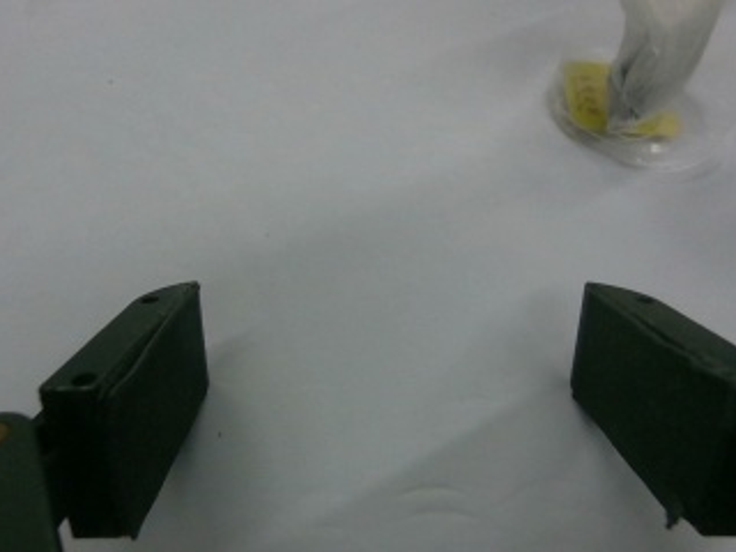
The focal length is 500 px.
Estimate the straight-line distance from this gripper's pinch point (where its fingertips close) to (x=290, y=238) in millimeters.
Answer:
31

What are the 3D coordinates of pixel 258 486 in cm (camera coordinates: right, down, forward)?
(-2.0, 3.9, 9.2)

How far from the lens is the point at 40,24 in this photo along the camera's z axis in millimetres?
166

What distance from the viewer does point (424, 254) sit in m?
0.122

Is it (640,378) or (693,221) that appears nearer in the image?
(640,378)

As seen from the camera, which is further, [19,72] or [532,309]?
[19,72]

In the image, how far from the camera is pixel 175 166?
13.4 centimetres

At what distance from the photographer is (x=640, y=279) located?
12.2 centimetres

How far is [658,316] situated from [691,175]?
0.282 ft

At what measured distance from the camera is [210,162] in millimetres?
135

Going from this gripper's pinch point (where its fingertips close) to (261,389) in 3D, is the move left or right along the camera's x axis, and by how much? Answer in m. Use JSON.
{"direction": "left", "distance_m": 0.028}

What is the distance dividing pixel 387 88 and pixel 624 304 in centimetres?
10.4

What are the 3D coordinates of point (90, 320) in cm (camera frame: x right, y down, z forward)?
(-6.1, 1.0, 10.8)

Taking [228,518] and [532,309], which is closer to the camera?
[228,518]

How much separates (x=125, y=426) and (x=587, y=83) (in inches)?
6.04

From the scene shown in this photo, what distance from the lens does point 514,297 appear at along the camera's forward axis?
117 millimetres

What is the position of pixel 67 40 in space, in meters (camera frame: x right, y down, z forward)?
(-0.100, -0.079, 0.162)

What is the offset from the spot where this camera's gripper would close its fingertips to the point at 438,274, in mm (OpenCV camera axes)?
(11, -8, 6)

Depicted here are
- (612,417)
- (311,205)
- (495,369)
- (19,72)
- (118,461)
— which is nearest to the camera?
(118,461)

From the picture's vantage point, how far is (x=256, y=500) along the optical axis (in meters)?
0.091

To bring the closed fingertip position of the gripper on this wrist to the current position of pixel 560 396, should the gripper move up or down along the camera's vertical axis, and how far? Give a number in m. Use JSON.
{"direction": "down", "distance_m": 0.018}

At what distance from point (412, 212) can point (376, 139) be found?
0.093 ft

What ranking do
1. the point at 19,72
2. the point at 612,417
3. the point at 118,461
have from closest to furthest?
the point at 118,461, the point at 612,417, the point at 19,72

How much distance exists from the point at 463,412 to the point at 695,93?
13.5 cm

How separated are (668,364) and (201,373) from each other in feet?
0.265

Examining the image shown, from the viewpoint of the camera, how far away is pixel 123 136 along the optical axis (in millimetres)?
139

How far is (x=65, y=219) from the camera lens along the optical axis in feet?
0.402
